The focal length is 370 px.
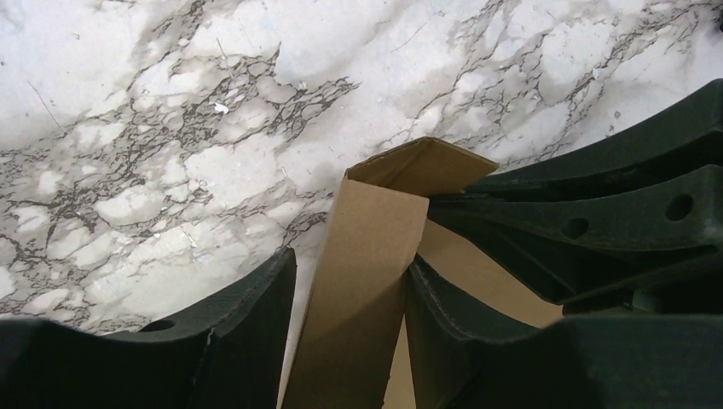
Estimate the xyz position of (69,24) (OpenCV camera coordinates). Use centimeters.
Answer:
(-18.0, -11.2, 22.2)

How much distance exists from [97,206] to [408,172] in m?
0.198

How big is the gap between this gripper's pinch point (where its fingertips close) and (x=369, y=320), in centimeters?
3.5

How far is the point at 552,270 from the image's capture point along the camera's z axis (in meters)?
0.161

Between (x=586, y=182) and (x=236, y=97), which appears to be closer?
(x=586, y=182)

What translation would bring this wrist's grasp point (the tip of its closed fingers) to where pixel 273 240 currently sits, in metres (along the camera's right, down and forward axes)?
(-0.054, 0.003, 0.098)

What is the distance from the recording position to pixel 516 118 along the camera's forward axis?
0.274m

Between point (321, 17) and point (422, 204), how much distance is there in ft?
0.604

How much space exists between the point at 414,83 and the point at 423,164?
0.128 m

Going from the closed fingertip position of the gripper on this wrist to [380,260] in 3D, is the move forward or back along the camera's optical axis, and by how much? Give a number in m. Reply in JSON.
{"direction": "back", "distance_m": 0.028}

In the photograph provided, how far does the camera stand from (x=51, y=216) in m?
0.224

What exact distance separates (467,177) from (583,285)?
0.215 ft

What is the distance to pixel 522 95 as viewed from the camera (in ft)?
0.900

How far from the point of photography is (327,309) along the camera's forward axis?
0.118m

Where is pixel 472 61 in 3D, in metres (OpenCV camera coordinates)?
(0.078, -0.107, 0.267)

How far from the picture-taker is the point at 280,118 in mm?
245

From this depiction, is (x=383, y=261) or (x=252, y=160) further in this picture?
(x=252, y=160)

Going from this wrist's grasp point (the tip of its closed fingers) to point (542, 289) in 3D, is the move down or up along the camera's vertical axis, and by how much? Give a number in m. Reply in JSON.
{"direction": "down", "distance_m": 0.020}

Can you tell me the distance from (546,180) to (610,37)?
0.220 metres

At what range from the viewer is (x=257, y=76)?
24.2 centimetres

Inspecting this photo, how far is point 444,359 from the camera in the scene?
0.071 m

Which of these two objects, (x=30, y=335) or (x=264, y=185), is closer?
(x=30, y=335)

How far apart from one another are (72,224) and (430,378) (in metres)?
0.244

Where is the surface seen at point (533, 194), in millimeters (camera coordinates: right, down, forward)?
(71, -6, 155)

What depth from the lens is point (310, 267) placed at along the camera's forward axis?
25.2 cm

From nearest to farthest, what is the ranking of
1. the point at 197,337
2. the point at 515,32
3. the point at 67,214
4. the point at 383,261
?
the point at 197,337, the point at 383,261, the point at 67,214, the point at 515,32

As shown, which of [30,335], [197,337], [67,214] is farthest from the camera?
[67,214]
